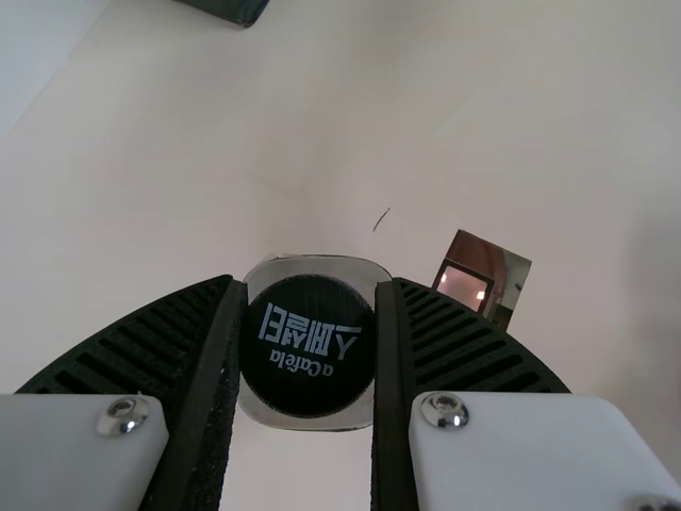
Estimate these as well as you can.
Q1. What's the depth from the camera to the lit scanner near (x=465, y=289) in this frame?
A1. Close to 30.3 centimeters.

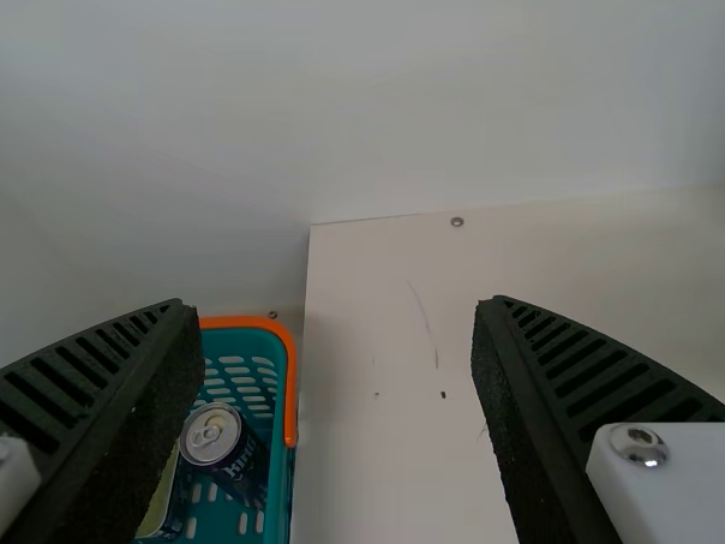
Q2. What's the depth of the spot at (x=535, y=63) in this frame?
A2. Close to 40.8 centimeters.

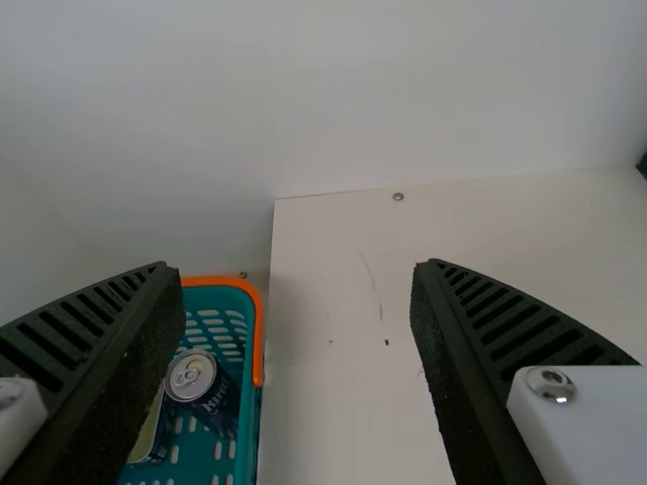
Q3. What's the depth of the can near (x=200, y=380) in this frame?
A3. Close to 39.2 centimeters.

